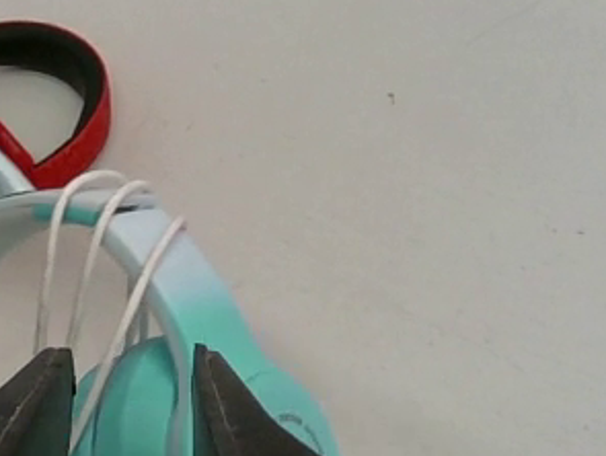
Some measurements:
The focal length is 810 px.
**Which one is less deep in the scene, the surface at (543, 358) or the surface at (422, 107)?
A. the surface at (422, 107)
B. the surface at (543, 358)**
B

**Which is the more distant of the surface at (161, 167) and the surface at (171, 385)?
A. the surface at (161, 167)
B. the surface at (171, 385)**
A

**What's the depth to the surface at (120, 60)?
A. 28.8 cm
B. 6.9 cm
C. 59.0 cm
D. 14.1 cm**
C

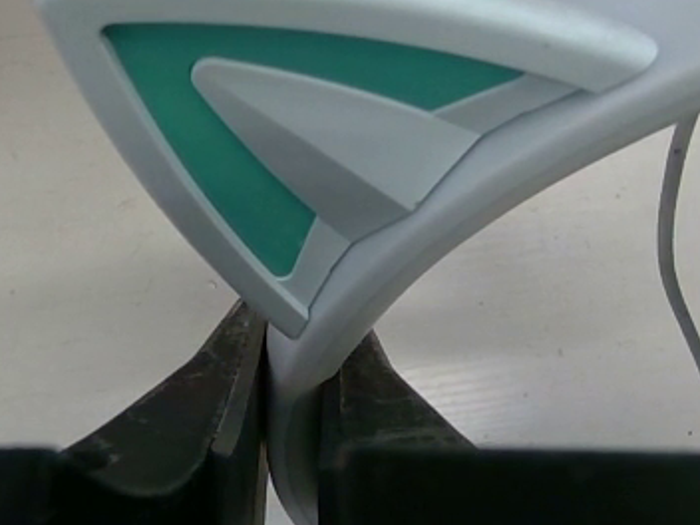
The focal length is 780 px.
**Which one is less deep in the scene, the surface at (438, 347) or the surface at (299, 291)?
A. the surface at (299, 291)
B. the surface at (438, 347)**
A

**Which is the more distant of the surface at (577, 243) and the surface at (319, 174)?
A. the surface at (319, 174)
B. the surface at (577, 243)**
B

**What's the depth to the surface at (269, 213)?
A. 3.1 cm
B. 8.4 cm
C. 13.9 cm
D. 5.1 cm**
B

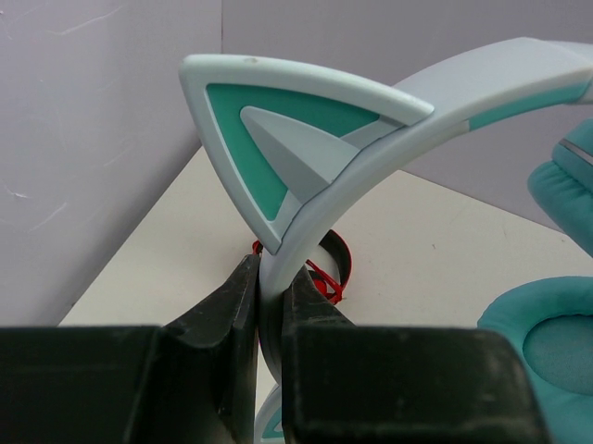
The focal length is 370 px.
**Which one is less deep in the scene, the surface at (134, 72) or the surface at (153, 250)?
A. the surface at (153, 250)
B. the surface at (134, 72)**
B

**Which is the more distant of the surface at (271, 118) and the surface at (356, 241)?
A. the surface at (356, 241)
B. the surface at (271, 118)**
A

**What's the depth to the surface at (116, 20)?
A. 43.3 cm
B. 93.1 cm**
A

